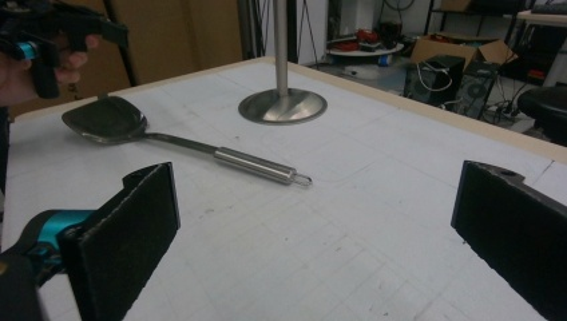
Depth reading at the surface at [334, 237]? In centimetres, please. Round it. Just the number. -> 25
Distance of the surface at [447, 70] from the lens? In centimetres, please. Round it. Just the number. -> 145
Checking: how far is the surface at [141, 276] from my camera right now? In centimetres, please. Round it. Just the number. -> 7
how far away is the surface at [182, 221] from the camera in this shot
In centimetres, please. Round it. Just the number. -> 27
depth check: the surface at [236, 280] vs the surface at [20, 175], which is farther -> surface at [20, 175]
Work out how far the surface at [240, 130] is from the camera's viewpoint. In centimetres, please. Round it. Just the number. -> 42
